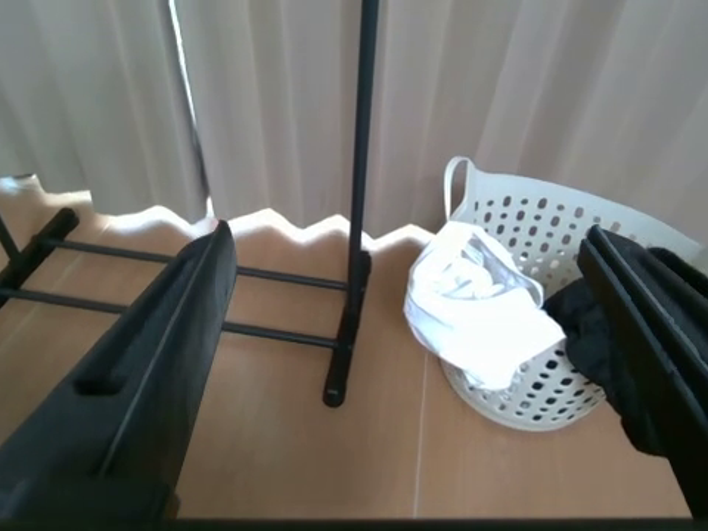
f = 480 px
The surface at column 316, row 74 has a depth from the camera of 39 inches.
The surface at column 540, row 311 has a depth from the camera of 26 inches.
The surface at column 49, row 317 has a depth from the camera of 41 inches.
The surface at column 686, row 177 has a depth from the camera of 38 inches.
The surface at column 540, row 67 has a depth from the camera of 35 inches.
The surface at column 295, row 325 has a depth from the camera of 42 inches.
